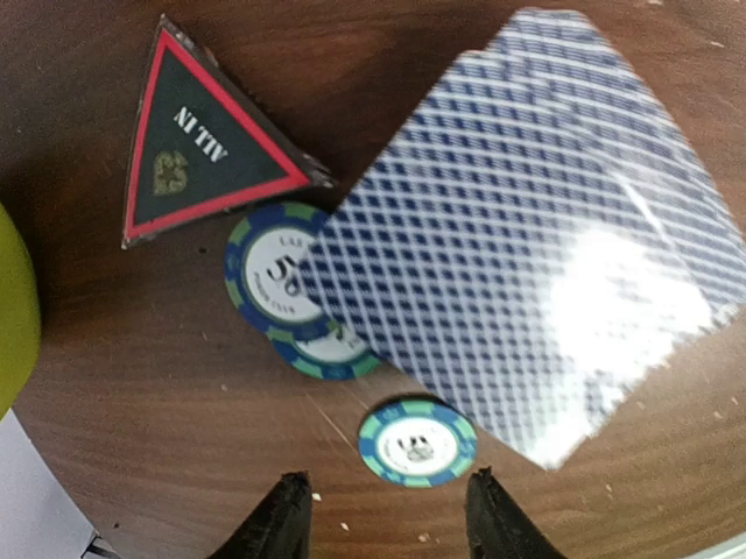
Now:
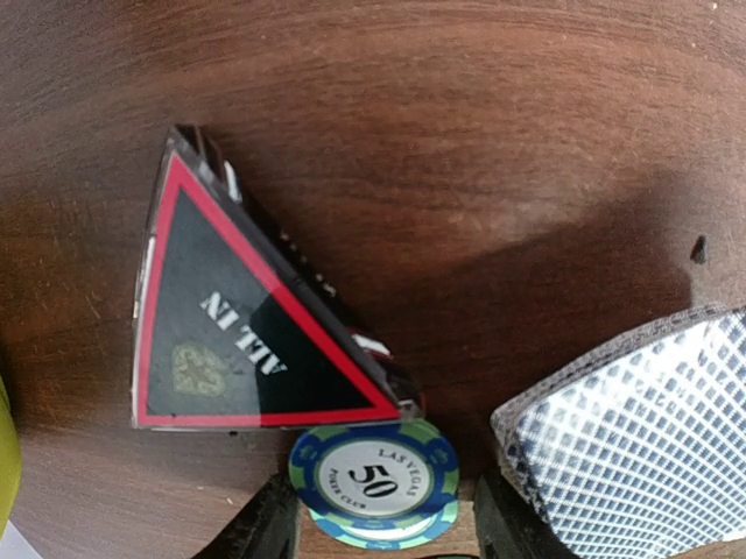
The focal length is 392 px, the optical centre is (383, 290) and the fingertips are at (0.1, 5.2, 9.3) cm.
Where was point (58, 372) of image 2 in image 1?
[77, 236]
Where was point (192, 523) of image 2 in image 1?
[177, 377]
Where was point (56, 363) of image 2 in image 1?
[76, 229]
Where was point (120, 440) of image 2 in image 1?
[120, 291]
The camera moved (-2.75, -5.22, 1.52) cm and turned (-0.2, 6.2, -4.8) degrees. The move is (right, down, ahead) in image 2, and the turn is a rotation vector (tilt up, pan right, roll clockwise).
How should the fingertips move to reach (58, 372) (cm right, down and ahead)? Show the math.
Match in image 1: (77, 236)
Lens distortion: too large to triangulate
Depth by eye ≈ 8.3 cm
Right of the camera ≈ -9.2 cm
Down from the camera ≈ 2.3 cm
Offset = (right, down, depth) - fingertips = (-9.2, 2.3, 8.3) - (0.1, 5.2, 9.3) = (-9.3, -2.9, -1.0) cm
Between the fingers? no
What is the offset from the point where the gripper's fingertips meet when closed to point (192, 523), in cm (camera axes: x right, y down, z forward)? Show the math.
Match in image 1: (177, 377)
Lens distortion: too large to triangulate
Depth by eye ≈ 10.3 cm
Right of the camera ≈ -6.3 cm
Down from the camera ≈ 7.7 cm
Offset = (right, down, depth) - fingertips = (-6.3, 7.7, 10.3) - (0.1, 5.2, 9.3) = (-6.4, 2.5, 1.0) cm
Between the fingers? no
